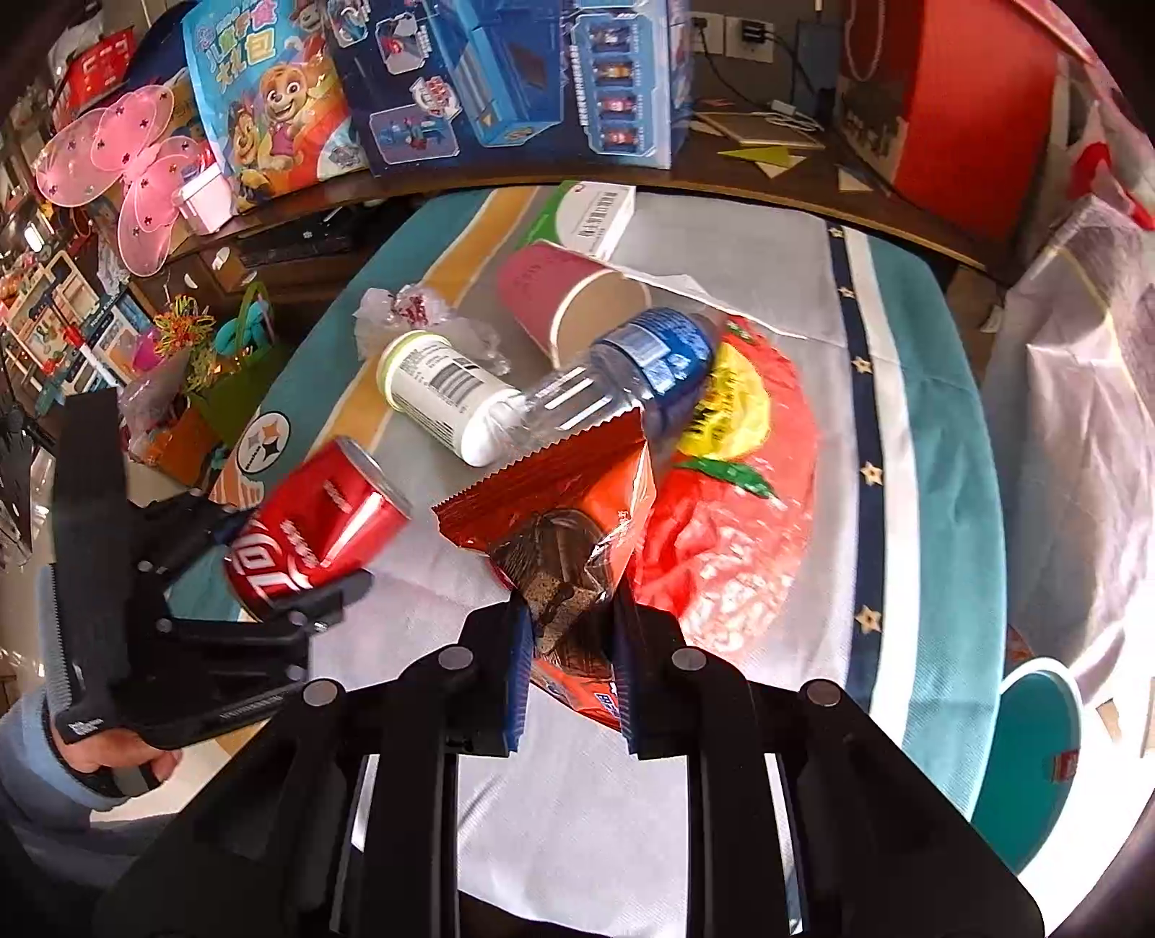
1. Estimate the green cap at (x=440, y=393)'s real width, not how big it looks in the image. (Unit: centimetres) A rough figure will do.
5 cm
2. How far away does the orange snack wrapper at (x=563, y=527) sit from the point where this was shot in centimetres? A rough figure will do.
10 cm
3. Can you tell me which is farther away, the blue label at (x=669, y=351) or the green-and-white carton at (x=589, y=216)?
The green-and-white carton
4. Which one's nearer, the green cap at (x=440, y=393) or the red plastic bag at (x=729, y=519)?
The red plastic bag
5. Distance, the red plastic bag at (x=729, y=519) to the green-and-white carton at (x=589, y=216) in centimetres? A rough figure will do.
28 cm
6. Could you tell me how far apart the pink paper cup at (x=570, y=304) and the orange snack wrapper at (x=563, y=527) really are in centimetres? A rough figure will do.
15 cm
